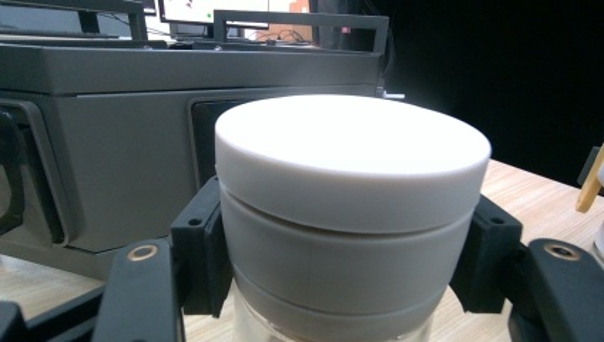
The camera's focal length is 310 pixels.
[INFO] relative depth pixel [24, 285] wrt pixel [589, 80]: -29.6 inches.
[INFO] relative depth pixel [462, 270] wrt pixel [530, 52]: -38.8 inches.
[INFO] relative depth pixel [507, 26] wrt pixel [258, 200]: 41.0 inches.
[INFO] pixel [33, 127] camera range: 5.9 inches.
